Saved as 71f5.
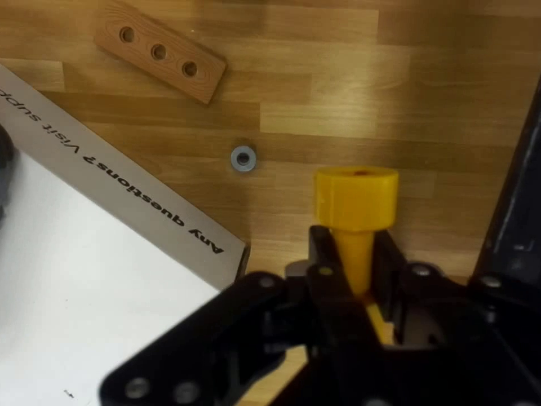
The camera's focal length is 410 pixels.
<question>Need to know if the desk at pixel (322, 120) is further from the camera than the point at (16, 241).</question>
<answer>Yes</answer>
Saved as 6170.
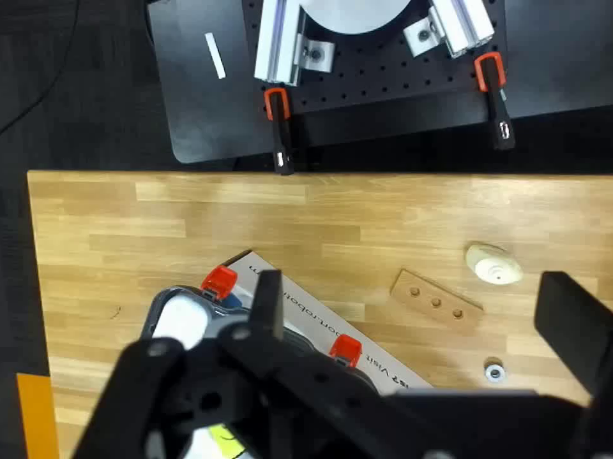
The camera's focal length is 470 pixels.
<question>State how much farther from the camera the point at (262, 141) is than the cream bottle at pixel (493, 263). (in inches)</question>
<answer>4.6</answer>
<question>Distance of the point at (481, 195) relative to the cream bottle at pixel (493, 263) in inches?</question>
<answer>4.1</answer>
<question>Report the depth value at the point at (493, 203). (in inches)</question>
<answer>22.7</answer>
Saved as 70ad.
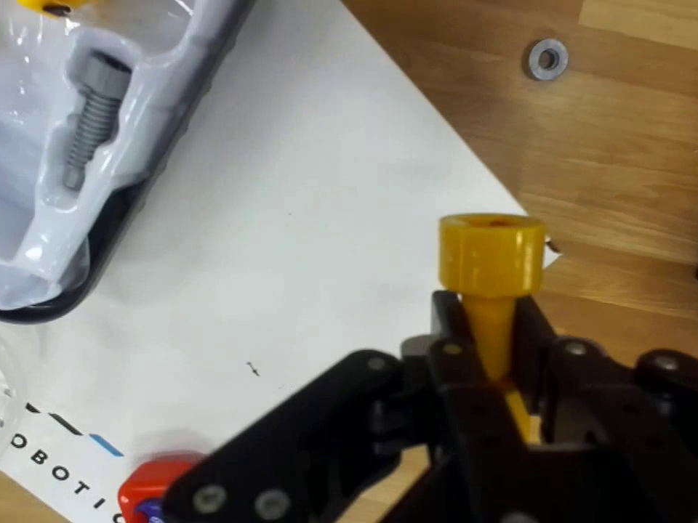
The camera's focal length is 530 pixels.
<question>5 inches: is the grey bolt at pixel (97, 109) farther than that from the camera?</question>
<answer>Yes</answer>
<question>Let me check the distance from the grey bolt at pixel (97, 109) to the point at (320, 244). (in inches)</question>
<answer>4.4</answer>
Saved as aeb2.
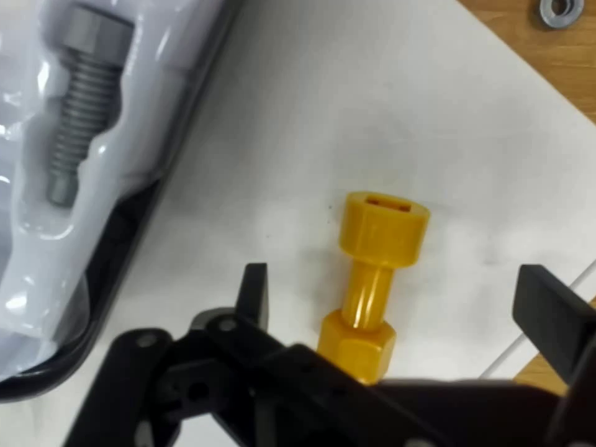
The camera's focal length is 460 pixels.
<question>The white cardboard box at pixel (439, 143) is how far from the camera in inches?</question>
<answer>6.6</answer>
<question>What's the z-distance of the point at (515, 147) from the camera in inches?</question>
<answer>6.5</answer>
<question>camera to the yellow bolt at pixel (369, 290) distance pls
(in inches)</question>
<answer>6.4</answer>
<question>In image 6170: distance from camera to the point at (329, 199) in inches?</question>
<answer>24.9</answer>
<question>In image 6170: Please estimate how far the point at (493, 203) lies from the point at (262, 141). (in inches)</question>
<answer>12.2</answer>
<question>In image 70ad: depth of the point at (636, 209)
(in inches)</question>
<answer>13.6</answer>
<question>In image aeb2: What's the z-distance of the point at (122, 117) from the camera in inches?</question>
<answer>4.4</answer>
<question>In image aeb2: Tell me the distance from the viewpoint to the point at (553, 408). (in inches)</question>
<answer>3.3</answer>
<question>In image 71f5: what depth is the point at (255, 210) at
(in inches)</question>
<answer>16.0</answer>
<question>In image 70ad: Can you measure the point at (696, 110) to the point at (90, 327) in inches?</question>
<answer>15.1</answer>
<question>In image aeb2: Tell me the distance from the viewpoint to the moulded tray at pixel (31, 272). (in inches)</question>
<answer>4.8</answer>
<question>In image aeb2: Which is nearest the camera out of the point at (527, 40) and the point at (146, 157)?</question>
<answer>point at (146, 157)</answer>
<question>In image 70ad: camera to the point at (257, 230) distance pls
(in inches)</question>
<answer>10.6</answer>
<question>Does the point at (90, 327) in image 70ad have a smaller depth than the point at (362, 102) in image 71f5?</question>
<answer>Yes</answer>
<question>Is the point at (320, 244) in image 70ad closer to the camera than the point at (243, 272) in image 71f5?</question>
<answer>Yes</answer>
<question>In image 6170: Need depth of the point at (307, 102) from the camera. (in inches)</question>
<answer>23.7</answer>
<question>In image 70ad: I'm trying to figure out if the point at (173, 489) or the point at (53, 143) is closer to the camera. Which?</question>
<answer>point at (173, 489)</answer>
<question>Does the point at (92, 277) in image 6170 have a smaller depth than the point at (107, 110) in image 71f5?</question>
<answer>No</answer>
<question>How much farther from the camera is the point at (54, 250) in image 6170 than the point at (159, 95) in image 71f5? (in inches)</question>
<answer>15.4</answer>
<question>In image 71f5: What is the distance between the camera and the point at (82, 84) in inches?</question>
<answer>15.1</answer>
